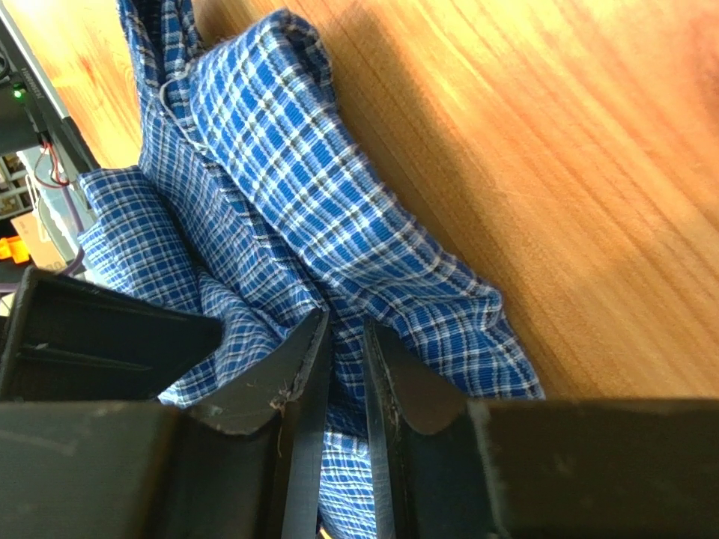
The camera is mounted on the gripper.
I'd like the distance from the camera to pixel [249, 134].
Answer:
Around 11.5 cm.
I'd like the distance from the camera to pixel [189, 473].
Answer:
Around 3.9 cm.
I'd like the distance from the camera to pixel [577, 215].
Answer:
Around 8.3 cm.
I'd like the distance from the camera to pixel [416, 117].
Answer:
Around 10.1 cm.
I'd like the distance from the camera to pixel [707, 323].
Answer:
Around 7.5 cm.
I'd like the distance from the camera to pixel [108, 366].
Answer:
Around 17.7 cm.
